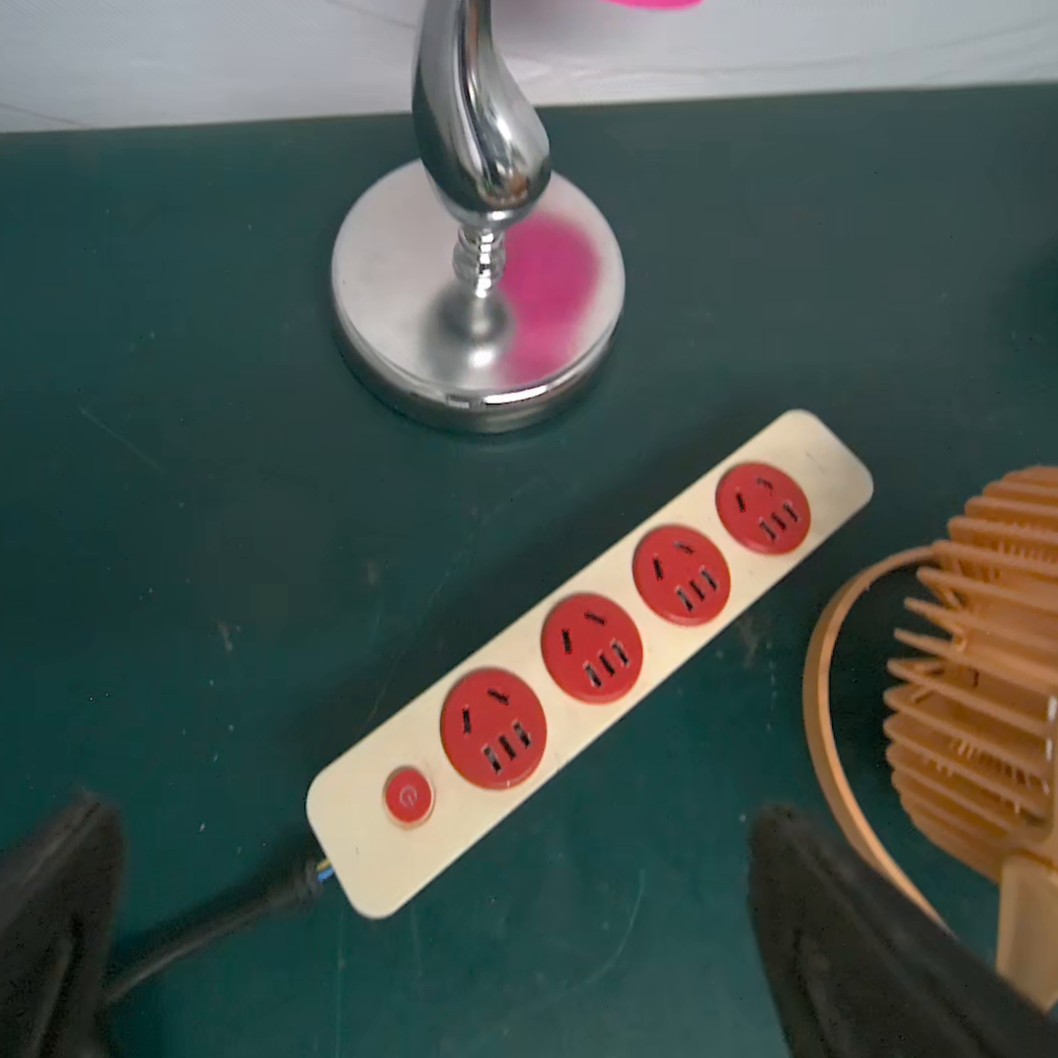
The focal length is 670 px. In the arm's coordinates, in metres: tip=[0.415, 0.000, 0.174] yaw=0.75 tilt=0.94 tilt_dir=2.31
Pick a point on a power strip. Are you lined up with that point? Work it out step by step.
Power strip: pixel (442, 771)
Where the gripper would land if it went straight down: (428, 832)
Offset right in the picture ≈ 0.005 m
Offset up in the picture ≈ 0.017 m
Picture right, in the arm's axes = (cos(yaw), sin(yaw)) = (cos(0.75), sin(0.75)) = (0.732, 0.682)
Picture up, in the arm's axes = (-sin(yaw), cos(yaw)) = (-0.682, 0.732)
Move = offset right × picture right + offset up × picture up = 0.005 × (0.732, 0.682) + 0.017 × (-0.682, 0.732) = (-0.008, 0.016) m
New position = tip + move = (0.415, 0.000) + (-0.008, 0.016) = (0.407, 0.016) m
Length of the move = √((-0.008)² + 0.016²) = 0.018 m
Lined up (within 0.02 m)? 0.018 < 0.02, so yes
